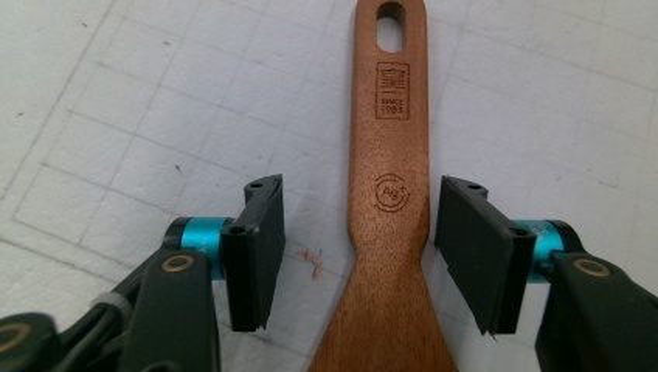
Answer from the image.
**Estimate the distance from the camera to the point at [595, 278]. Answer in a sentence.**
Its depth is about 62 mm.

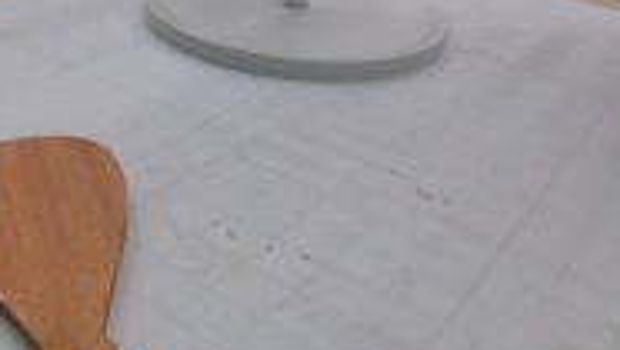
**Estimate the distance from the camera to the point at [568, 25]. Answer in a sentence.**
Its depth is about 559 mm.

